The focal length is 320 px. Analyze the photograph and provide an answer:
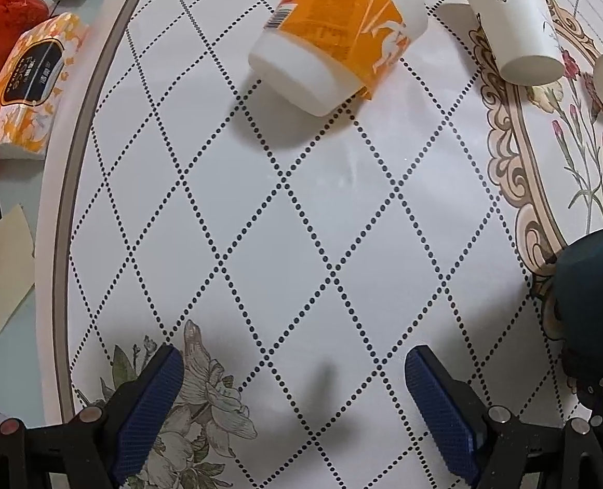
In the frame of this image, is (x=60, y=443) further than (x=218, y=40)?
No

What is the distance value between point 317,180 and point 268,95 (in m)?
0.066

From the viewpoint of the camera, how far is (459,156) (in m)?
0.168

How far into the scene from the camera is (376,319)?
16.9cm

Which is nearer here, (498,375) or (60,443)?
(60,443)

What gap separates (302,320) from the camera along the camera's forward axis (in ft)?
0.572

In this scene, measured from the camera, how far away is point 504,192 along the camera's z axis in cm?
16.3

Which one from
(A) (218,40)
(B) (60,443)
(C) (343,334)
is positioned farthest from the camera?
(A) (218,40)

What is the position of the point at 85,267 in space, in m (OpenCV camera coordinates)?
(-0.158, 0.016, 0.195)

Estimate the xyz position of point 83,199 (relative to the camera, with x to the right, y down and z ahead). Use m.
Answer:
(-0.165, -0.036, 0.199)

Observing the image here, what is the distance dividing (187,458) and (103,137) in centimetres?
24.6

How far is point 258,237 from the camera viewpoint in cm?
18.1

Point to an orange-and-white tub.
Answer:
(336, 47)

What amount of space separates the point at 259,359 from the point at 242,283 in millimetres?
46

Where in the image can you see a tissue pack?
(30, 86)

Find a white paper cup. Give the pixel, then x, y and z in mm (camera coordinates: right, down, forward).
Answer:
(513,27), at (130, -134, 127)

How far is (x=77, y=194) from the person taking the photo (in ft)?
0.656

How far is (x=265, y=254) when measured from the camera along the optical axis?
180 millimetres

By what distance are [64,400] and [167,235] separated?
0.181m

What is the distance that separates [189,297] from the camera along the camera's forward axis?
18.3 cm
